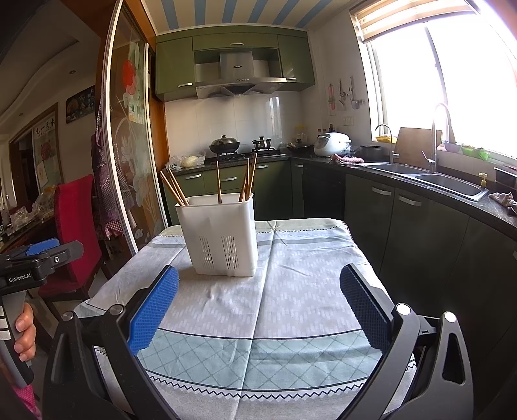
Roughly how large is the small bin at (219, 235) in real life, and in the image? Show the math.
Actual size ~ 16.4 cm
Edges: (213, 195), (220, 274)
Size in the image = sqrt((220 - 213)**2 + (274 - 195)**2) = 79 px
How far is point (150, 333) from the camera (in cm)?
7.1
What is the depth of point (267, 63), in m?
2.00
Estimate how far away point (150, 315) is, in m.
0.07
